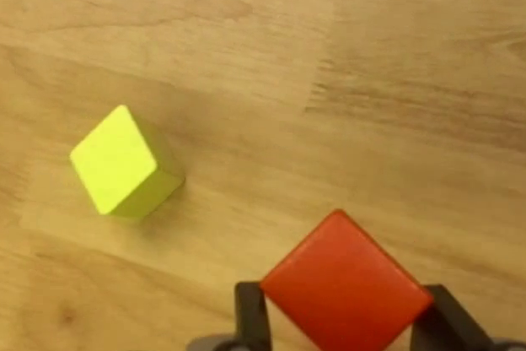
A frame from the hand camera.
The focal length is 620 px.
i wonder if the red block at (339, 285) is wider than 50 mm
no

